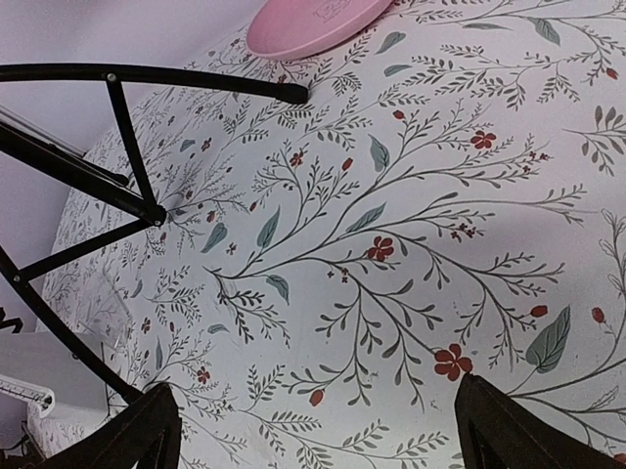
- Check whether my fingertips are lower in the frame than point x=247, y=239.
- yes
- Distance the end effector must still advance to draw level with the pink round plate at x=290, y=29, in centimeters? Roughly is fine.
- approx. 34 centimeters
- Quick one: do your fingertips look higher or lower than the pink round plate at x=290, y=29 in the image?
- lower
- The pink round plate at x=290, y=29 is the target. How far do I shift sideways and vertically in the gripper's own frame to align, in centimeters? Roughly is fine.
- left 3 centimeters; up 16 centimeters
